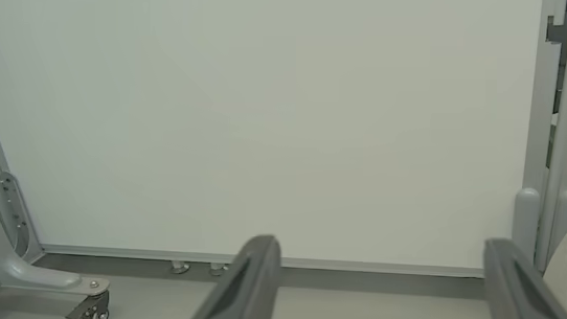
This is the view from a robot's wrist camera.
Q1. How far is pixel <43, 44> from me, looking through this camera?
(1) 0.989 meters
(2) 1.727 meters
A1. (1)

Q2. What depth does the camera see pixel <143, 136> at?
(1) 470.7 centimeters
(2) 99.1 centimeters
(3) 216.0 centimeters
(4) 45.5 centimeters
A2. (2)

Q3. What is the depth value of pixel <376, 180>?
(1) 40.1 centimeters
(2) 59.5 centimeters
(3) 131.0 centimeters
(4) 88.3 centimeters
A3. (4)

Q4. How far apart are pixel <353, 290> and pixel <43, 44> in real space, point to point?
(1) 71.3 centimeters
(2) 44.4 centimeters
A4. (1)

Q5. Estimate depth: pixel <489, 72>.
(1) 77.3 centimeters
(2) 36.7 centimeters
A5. (1)

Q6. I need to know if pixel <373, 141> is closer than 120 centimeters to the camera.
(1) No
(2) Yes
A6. (2)

